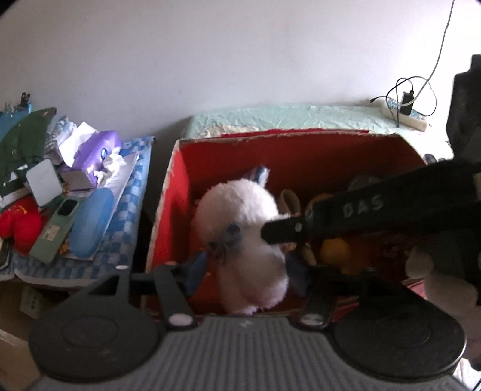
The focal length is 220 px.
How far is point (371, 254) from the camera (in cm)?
25.4
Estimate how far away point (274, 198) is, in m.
0.299
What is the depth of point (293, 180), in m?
0.285
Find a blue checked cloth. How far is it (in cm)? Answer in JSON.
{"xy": [132, 217], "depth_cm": 35.6}
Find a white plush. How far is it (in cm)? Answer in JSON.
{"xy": [243, 238], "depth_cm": 16.5}
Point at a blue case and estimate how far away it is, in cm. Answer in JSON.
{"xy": [90, 223], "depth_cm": 30.2}
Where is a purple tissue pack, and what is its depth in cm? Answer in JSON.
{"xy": [96, 150], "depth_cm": 40.2}
